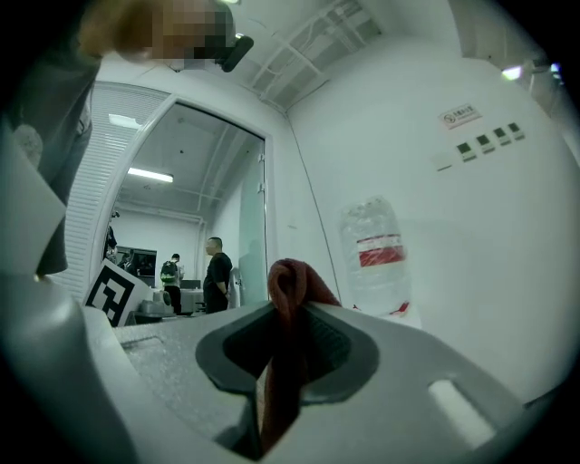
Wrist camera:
1. In three-dimensional space, how far apart are pixel (389, 198) and pixel (321, 219)? [inches]
17.1 in.
2. Give me the depth of pixel (183, 223). [inches]
139.3 in.
3. closer one? pixel (389, 198) / pixel (359, 141)
Pixel (389, 198).
4. What distance is pixel (386, 307) from the camera at? [inches]
14.9 in.
5. Which sits in front relative to the camera, pixel (209, 188) or pixel (321, 219)?
Pixel (321, 219).
6. how far is it pixel (359, 141) to pixel (183, 223)
[inches]
183.5 in.
7. Taking depth into account, what's the distance between pixel (209, 188) and pixel (381, 135)? [inches]
147.0 in.
